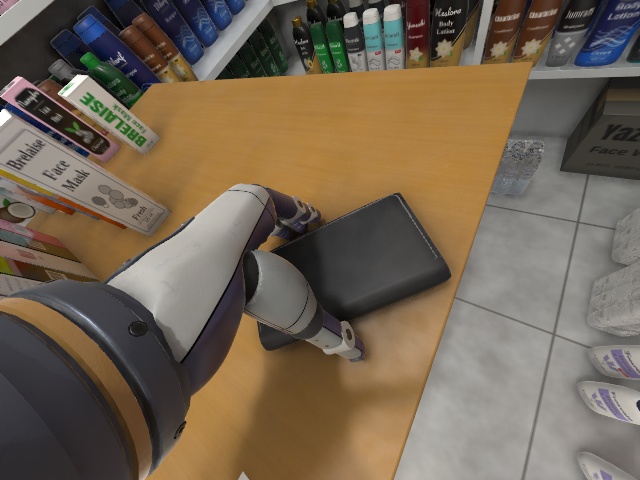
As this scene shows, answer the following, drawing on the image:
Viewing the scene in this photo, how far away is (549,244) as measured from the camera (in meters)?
0.807

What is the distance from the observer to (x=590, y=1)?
52.7 cm

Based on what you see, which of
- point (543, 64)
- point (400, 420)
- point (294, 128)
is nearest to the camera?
point (400, 420)

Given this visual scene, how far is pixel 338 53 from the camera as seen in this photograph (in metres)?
0.887

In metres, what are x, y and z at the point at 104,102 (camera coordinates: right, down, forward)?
(-0.345, -0.220, 0.378)

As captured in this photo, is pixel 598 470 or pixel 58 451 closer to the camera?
pixel 58 451

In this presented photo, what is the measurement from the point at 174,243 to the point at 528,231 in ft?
3.620

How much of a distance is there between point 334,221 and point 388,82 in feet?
0.701

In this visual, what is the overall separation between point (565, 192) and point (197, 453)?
124.1cm

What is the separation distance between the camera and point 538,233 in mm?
832

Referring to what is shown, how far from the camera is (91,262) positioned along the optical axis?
13.97 inches

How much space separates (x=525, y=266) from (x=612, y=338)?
0.263m

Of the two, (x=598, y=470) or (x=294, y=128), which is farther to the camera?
(x=598, y=470)

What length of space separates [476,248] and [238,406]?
0.953 m

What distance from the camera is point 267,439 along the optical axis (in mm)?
174

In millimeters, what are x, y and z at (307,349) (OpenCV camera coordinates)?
(-10, 89, 191)

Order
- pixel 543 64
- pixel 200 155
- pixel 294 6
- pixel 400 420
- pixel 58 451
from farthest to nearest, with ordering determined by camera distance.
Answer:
pixel 294 6 > pixel 543 64 > pixel 200 155 > pixel 400 420 > pixel 58 451

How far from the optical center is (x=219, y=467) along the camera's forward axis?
0.177 m

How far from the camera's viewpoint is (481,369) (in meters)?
0.731

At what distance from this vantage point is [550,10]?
0.563 metres

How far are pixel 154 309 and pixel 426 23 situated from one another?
3.223ft

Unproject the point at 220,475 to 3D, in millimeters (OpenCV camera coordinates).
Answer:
(-73, 174, 174)
